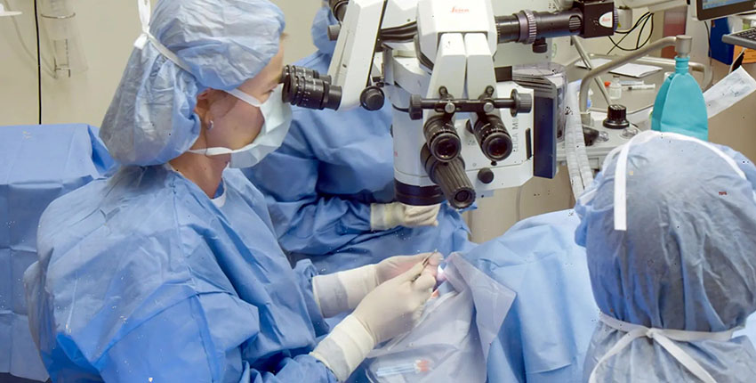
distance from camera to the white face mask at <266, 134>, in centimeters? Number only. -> 233.3
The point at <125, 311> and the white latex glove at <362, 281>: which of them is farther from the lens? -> white latex glove at <362, 281>
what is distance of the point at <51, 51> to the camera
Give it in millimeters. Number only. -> 3581
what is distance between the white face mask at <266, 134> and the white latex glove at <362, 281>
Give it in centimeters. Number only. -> 45.5
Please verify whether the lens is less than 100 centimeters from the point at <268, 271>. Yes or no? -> No.
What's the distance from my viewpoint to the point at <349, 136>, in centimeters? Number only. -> 281.8
